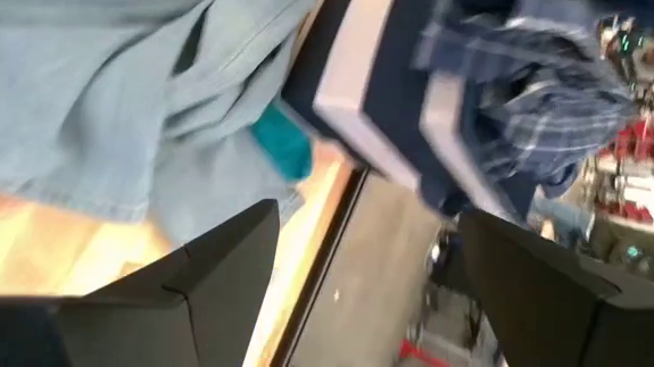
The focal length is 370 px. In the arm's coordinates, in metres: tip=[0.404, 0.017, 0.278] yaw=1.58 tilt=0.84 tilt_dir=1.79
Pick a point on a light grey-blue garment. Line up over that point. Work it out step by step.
Light grey-blue garment: pixel (104, 128)
Spot straight below the gripper: (120, 147)
Error right in the picture ~ -0.007 m
Error up in the picture ~ 0.013 m
Picture right, in the arm's axes = (cos(yaw), sin(yaw)) = (cos(1.58), sin(1.58)) = (-0.009, 1.000)
Picture up, in the arm's axes = (-sin(yaw), cos(yaw)) = (-1.000, -0.009)
Move = error right * picture right + error up * picture up = -0.007 * (-0.009, 1.000) + 0.013 * (-1.000, -0.009) = (-0.013, -0.007) m
New position = tip + move = (0.404, 0.017) + (-0.013, -0.007) = (0.391, 0.010) m
Length of the move = sqrt((-0.013)**2 + (-0.007)**2) = 0.015 m
Lined up already (within 0.02 m)? 0.015 < 0.02, so yes
